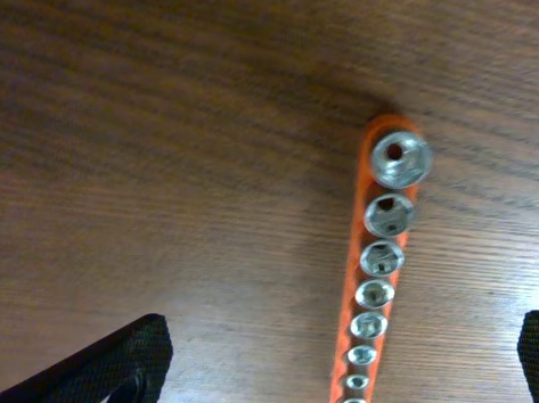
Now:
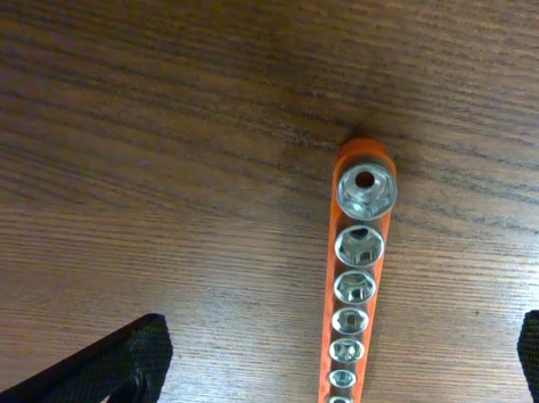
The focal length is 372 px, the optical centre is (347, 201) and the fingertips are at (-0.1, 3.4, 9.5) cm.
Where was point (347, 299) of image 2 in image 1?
[372, 272]
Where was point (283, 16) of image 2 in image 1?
out of view
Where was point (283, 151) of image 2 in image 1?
[311, 125]
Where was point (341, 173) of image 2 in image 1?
[374, 142]
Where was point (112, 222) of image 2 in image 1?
[132, 196]
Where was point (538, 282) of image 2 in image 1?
out of view
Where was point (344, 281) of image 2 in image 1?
[370, 254]
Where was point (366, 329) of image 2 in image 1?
[386, 306]
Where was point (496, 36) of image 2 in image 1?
[522, 18]
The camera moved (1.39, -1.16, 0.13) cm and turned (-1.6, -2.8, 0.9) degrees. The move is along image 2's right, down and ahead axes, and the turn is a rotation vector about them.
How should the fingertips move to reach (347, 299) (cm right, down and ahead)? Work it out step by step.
Match in image 1: (372, 272)
Lens distortion: small
With the camera's turn undone = (372, 272) rotated by (1.6, 2.8, -0.9) degrees = (391, 261)
Disparity in x = 391 - 347 = 44 px
Pixels from centre = 391 - 347 = 44 px
Depth = (focal length * move right - pixels from centre * move ahead) / disparity = (372 * 1.39 - 44 * 0.13) / 44 = (517.08 - 5.72) / 44 = 511.36 / 44 = 11.6 cm
Right of the camera = (x - centre x) * depth / focal length = (347 - 347) * 11.6 / 372 = 0.0 cm
Down from the camera = (y - centre y) * depth / focal length = (299 - 201) * 11.6 / 372 = 3.1 cm
From the fingertips = (right, down, depth) - fingertips = (0.0, 3.1, 11.6) - (-0.1, 3.4, 9.5) = (0.1, -0.3, 2.1) cm
Between the fingers? no
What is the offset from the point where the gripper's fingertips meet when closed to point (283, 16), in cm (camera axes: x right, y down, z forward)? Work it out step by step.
Match in image 1: out of view, so can't triangulate
Depth by eye ≈ 9.9 cm
Right of the camera = (x - centre x) * depth / focal length = (283 - 347) * 9.9 / 372 = -1.7 cm
Down from the camera = (y - centre y) * depth / focal length = (16 - 201) * 9.9 / 372 = -4.9 cm
From the fingertips = (right, down, depth) - fingertips = (-1.7, -4.9, 9.9) - (-0.1, 3.4, 9.5) = (-1.6, -8.3, 0.4) cm
Between the fingers? no
